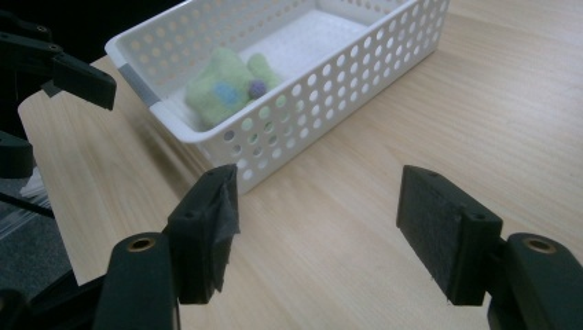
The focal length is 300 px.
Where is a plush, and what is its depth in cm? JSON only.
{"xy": [231, 83], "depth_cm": 26.5}
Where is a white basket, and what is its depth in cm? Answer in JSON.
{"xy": [304, 32], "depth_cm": 39.6}
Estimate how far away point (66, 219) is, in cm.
27.7
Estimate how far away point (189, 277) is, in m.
0.069
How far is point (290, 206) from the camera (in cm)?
23.9
